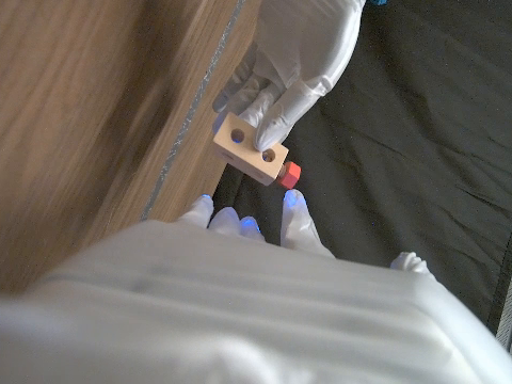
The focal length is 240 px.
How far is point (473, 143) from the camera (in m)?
0.679
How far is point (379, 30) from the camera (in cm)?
70.2
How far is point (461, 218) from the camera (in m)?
0.654
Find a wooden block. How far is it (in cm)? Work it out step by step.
Position in the image: (234, 138)
Endpoints: (219, 131), (280, 170)
Size in the image = √((280 − 219)² + (170 − 131)²) = 72 px
Real size ≈ 6.0 cm
Distance from the camera = focal length × real size ÷ size in the image = 240 × 6.0 ÷ 72 = 20.0 cm
